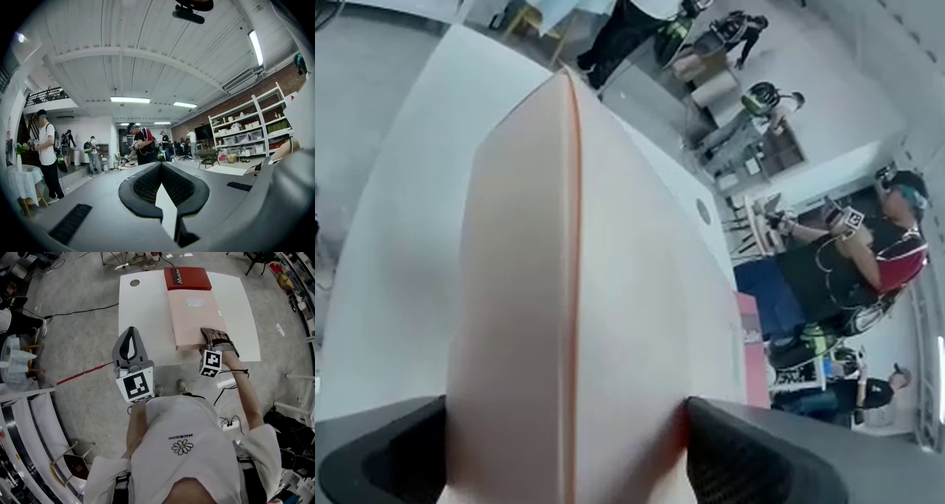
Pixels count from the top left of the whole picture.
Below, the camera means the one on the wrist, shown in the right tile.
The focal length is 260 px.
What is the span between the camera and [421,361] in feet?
0.383

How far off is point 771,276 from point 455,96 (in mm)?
1356

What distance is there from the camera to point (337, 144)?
556 millimetres

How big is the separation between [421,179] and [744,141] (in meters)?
3.653

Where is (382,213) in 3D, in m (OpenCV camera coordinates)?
(-0.158, -0.030, 0.119)

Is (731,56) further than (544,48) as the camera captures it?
Yes

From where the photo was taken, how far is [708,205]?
24.04 inches

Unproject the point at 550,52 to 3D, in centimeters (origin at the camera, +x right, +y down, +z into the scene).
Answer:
(-56.6, -166.5, 177.5)

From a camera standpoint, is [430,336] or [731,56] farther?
[731,56]

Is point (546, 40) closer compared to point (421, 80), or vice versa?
point (421, 80)

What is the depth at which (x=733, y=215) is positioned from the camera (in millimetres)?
4075

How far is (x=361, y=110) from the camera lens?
640 millimetres

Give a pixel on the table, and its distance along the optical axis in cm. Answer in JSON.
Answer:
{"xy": [421, 169], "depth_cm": 14.7}

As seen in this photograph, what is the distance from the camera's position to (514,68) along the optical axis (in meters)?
0.249

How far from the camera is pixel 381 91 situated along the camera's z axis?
71.2cm

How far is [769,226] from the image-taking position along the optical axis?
1.649 metres

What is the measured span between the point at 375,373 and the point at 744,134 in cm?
370.7

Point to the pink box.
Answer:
(568, 272)

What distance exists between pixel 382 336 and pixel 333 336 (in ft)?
0.099
